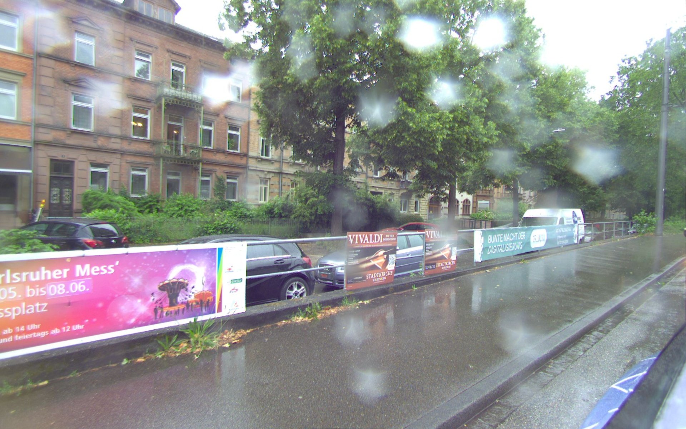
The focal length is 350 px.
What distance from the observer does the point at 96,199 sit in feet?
53.2

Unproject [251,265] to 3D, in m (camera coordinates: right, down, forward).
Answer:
(-1.52, 0.92, 6.22)

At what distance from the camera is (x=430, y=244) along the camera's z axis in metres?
6.65

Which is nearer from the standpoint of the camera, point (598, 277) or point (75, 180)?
point (598, 277)

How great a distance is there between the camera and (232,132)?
26687 mm

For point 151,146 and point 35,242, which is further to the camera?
point 151,146

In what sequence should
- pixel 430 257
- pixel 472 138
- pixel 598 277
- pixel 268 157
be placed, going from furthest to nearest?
pixel 268 157
pixel 472 138
pixel 598 277
pixel 430 257

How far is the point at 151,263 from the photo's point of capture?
352cm

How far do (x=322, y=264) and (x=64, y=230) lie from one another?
7.62 meters

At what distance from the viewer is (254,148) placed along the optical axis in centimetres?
2785

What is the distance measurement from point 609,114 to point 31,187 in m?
39.4

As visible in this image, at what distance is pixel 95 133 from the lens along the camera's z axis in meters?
20.7

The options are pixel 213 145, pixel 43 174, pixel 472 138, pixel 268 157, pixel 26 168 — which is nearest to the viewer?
pixel 472 138

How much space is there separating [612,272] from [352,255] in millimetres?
6569

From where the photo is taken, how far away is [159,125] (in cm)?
2317

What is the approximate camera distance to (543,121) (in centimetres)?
2723

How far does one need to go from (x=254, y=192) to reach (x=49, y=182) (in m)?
12.5

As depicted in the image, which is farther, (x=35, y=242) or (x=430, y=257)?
(x=35, y=242)

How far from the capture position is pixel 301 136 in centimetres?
1996

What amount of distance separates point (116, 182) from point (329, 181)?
14.7m

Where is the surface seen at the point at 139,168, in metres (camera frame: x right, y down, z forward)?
(-12.70, -2.59, 22.70)

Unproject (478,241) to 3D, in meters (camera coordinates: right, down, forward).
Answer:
(3.17, 0.68, 7.98)

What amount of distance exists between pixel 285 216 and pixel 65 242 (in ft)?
46.4
